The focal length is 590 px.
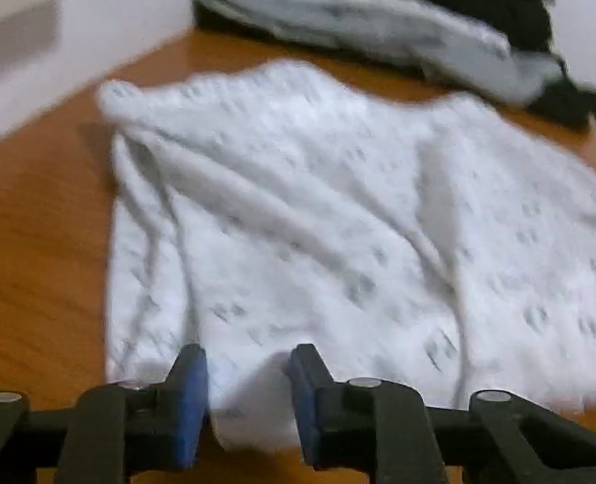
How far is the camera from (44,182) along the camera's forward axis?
287 mm

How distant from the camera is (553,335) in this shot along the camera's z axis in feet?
0.597

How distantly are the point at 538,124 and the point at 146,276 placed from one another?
40.1cm

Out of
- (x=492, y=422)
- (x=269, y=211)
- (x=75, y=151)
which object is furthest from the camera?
(x=75, y=151)

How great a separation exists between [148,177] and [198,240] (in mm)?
71

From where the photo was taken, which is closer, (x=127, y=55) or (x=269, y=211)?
(x=269, y=211)

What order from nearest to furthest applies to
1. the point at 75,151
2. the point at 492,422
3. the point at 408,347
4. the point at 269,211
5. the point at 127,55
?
1. the point at 492,422
2. the point at 408,347
3. the point at 269,211
4. the point at 75,151
5. the point at 127,55

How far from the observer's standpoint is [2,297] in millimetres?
215

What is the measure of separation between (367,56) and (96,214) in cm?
33.8

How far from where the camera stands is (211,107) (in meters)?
0.293

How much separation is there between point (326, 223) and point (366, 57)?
1.199 feet

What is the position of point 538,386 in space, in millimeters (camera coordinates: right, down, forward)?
(77, 46, 173)

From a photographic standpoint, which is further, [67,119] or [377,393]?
[67,119]

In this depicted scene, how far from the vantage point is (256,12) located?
529 mm

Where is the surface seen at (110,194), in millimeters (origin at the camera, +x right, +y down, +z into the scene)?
(-94, -24, 289)

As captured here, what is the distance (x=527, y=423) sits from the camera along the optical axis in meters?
0.086

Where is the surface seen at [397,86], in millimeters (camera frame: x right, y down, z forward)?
(87, -133, 497)

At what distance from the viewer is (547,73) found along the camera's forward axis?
20.00 inches

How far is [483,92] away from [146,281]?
0.388m

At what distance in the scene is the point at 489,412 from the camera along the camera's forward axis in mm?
90

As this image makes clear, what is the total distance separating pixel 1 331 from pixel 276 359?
0.371ft

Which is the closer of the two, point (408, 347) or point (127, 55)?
point (408, 347)

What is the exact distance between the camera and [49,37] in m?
0.338
